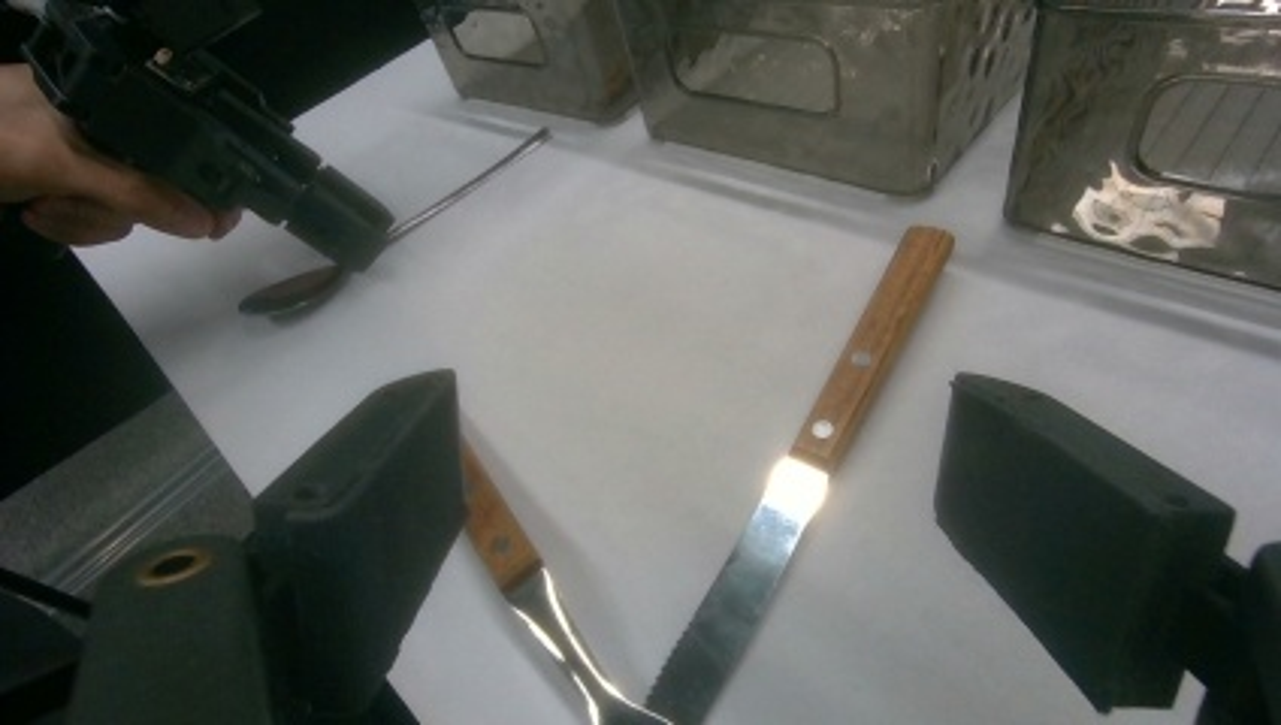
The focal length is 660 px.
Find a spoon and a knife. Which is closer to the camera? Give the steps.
Spoon: pixel (309, 288), depth ≈ 31.1 cm
Knife: pixel (696, 672), depth ≈ 15.9 cm
Compare the depths: 15.9 < 31.1
Answer: knife
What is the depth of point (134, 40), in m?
0.24
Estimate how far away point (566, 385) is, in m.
0.24
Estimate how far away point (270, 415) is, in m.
0.27
